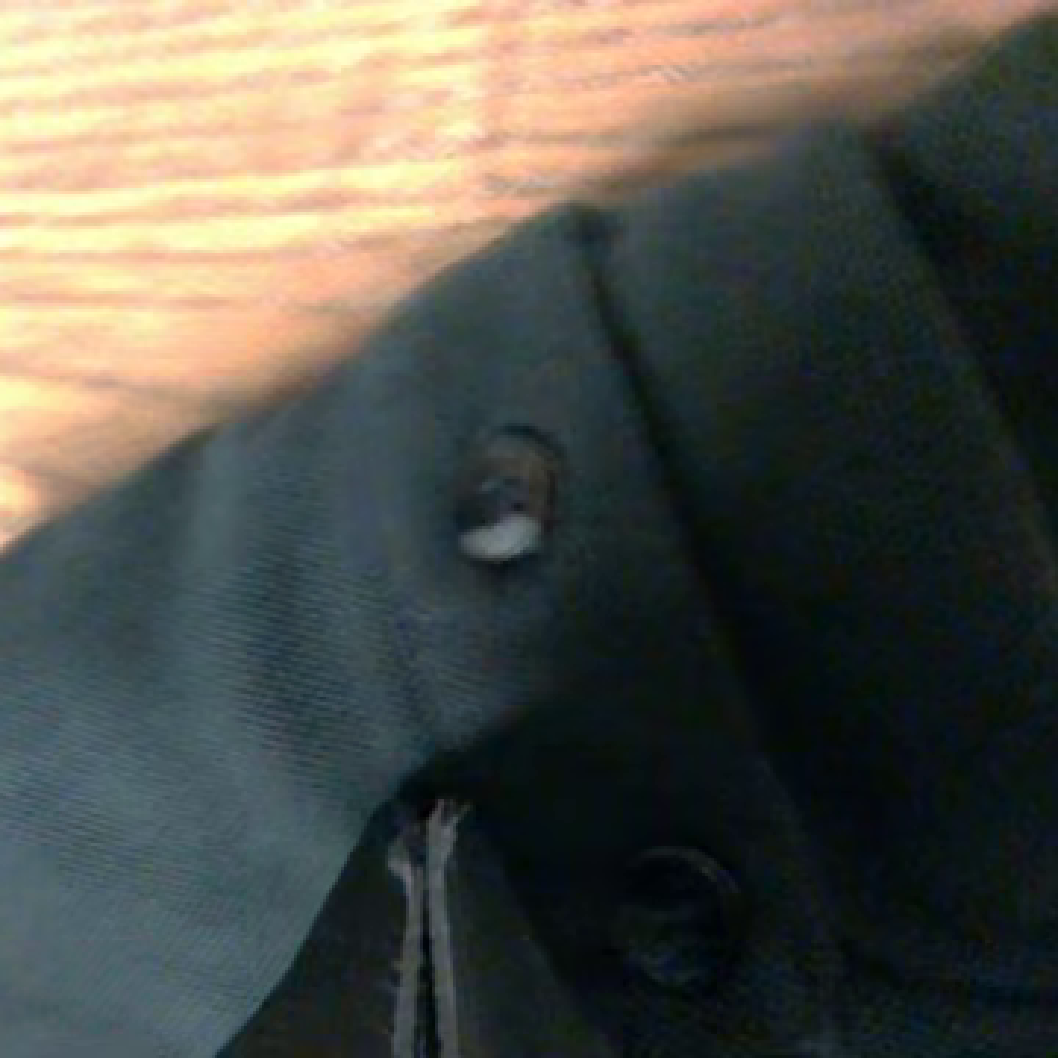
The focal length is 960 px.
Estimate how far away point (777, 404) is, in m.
0.09
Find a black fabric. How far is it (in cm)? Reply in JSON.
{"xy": [921, 648], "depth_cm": 9.0}
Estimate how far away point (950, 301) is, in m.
0.10
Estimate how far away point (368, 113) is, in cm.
14.6
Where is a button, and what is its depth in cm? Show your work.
Position in the image: (680, 915)
Opposite edges: (622, 906), (739, 935)
Span in the image = √((739 - 622)² + (935 - 906)²) = 121 px
Real span ≈ 1.1 cm
Distance = focal length × real span / span in the image = 960 × 1.1 / 121 = 8.7 cm
